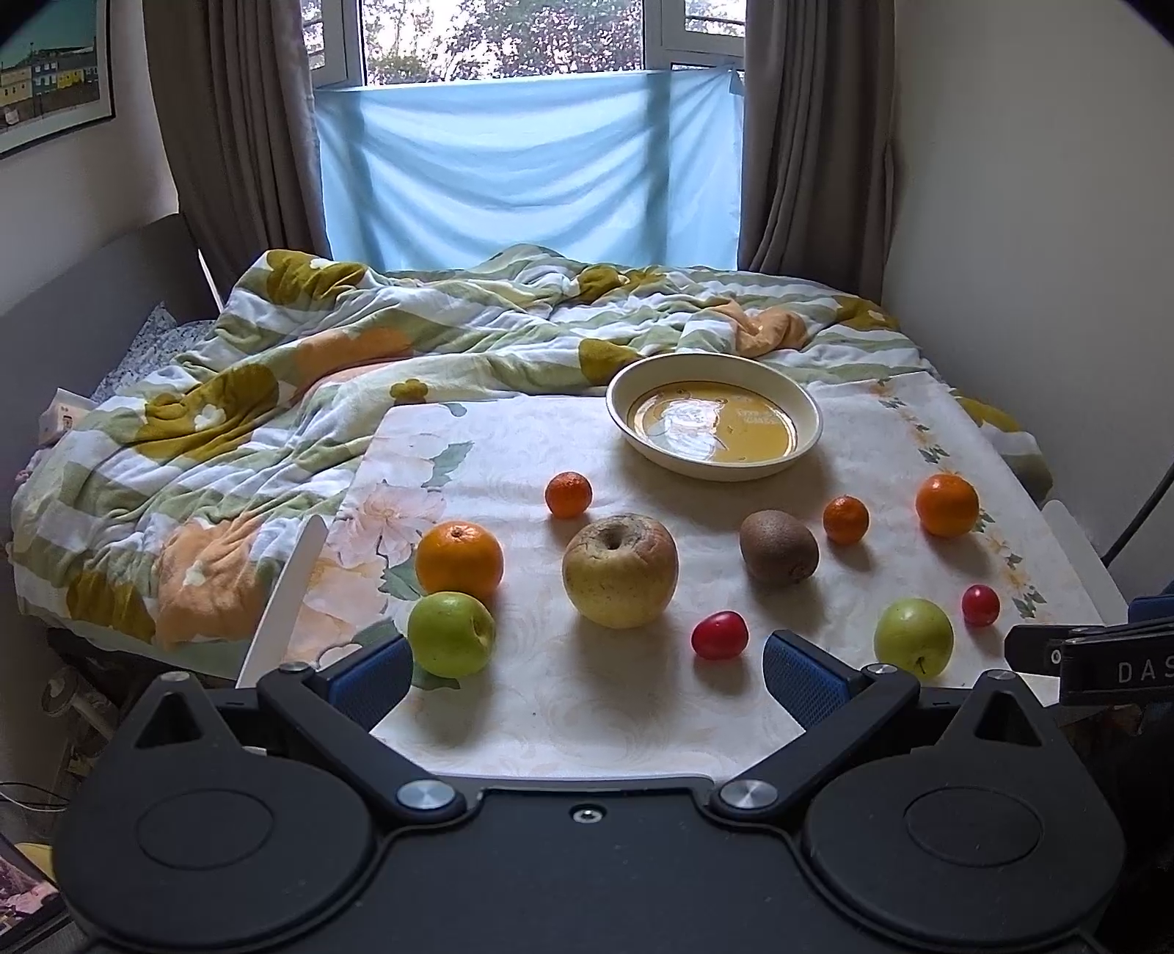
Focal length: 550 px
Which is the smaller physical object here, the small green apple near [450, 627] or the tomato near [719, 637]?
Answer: tomato
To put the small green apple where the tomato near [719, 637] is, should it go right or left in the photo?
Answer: right
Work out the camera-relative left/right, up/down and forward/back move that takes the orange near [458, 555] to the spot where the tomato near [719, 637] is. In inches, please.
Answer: 6.2 right, 1.9 down, 0.9 back
